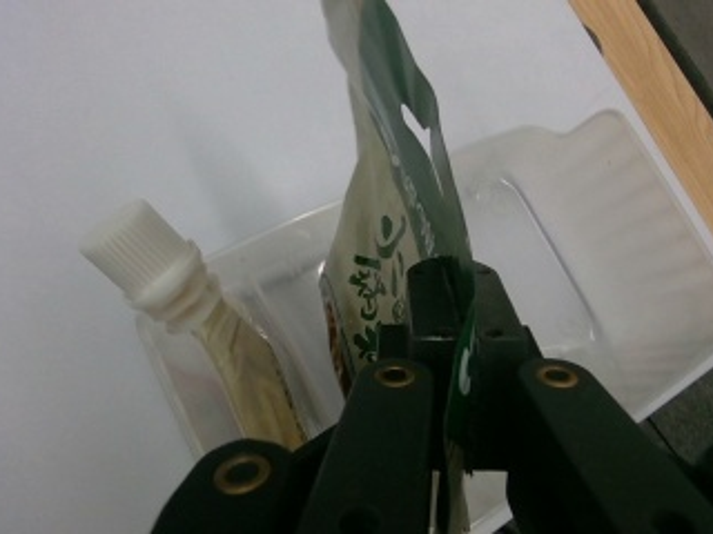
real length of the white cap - 3 centimeters
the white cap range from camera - 10 centimeters
